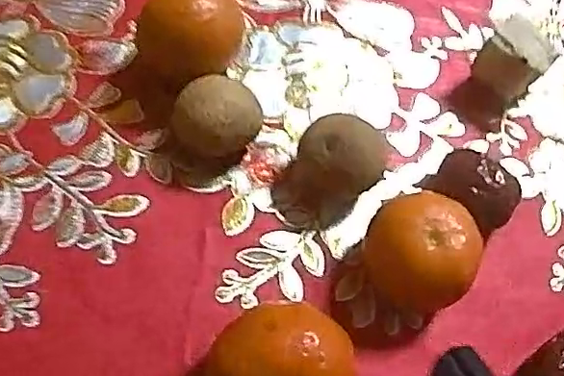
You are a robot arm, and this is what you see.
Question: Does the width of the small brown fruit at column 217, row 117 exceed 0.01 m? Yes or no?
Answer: Yes

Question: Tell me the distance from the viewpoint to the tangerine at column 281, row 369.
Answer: 0.12 m

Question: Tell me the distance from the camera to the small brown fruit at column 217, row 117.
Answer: 0.16 m

